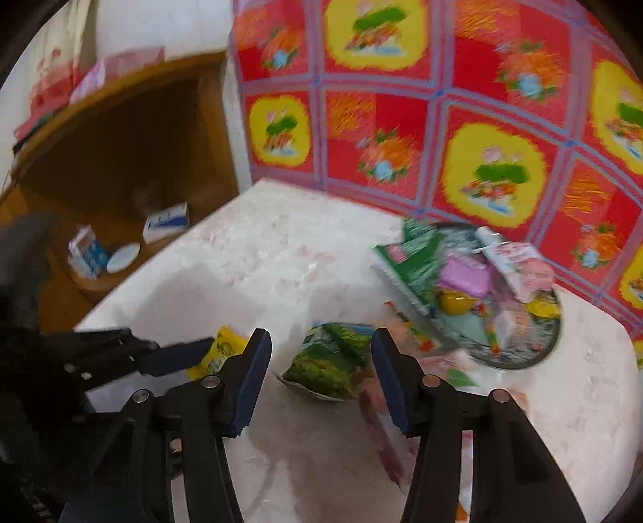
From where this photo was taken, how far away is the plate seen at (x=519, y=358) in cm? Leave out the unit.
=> 12.8
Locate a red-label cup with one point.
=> not visible
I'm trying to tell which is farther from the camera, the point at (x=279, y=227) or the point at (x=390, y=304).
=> point at (x=279, y=227)
